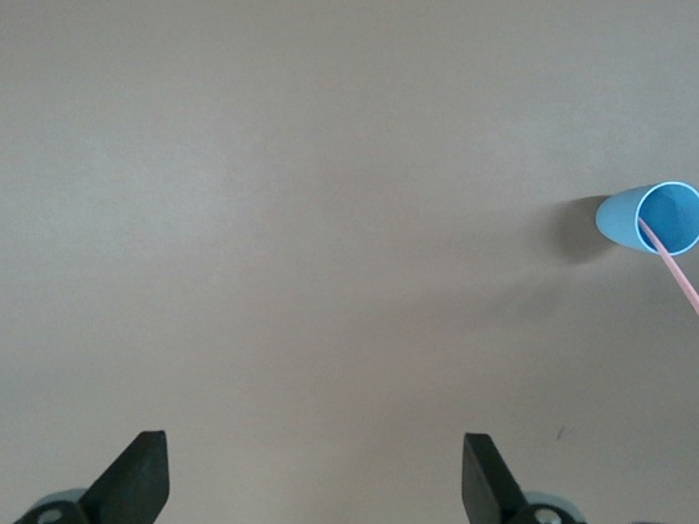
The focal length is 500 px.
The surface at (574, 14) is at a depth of 601 millimetres.
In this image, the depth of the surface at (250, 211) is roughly 608 millimetres.
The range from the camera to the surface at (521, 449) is 650 millimetres.
